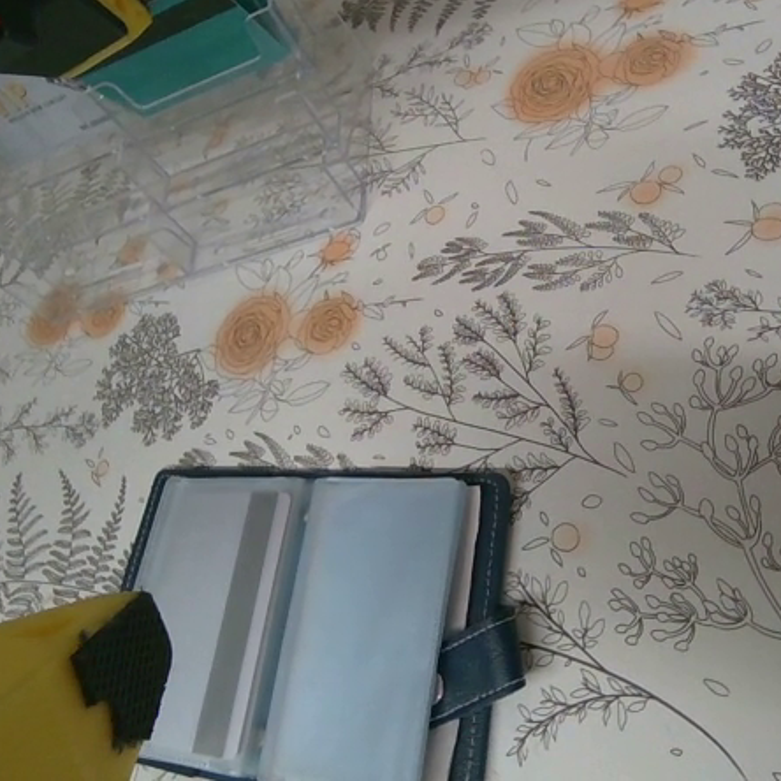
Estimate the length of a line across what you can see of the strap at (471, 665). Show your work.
Actual size ≈ 2.0 cm
Edges: (457, 636), (489, 704)
Apparent size = √((489 - 457)² + (704 - 636)²) = 75 px
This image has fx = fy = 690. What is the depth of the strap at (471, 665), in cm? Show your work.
Distance = focal length × actual size / apparent size = 690 × 2.0 / 75 = 18.4 cm
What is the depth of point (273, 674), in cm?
22.0
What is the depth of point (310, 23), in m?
0.393
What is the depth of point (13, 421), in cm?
34.6
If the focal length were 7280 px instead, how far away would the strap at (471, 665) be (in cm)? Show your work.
Distance = focal length × actual size / apparent size = 7280 × 2.0 / 75 = 194.1 cm
